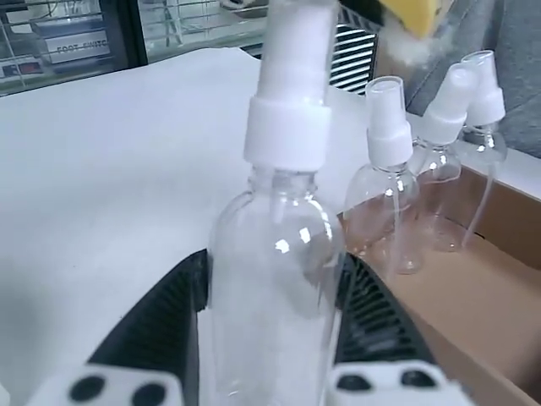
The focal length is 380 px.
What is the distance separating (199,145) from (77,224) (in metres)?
0.17

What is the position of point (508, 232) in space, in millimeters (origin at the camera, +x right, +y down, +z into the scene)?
(184, 23, 306)

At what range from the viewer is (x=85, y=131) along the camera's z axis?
18.15 inches

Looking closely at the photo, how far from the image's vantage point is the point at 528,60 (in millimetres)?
428

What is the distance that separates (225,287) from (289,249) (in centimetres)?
2.6

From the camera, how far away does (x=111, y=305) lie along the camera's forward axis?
0.28m

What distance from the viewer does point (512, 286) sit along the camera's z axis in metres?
0.29

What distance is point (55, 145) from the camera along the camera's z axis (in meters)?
0.44

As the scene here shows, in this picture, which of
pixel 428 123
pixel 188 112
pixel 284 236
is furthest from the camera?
pixel 188 112

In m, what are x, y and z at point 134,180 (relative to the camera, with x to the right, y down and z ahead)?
(-0.147, -0.023, 0.392)

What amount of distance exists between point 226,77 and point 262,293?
1.833 ft

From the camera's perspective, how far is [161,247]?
0.32 metres

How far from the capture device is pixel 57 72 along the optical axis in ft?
2.38

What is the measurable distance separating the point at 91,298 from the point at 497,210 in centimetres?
31.8

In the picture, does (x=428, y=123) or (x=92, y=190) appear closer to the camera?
(x=428, y=123)

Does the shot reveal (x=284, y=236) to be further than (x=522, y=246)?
No

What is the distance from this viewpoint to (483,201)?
0.995ft
